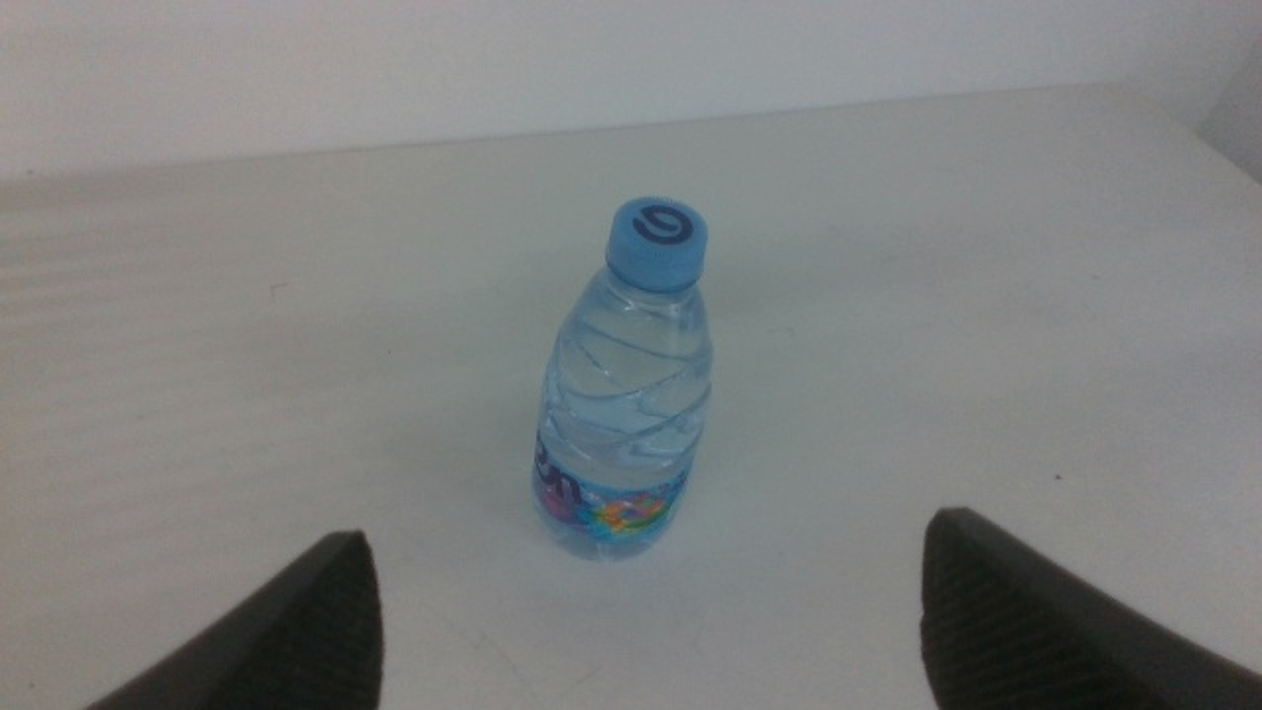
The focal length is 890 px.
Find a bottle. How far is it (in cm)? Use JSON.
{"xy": [628, 365], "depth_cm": 29.8}
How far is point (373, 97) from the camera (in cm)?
56.3
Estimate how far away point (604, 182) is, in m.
0.603
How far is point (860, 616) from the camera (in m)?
0.388
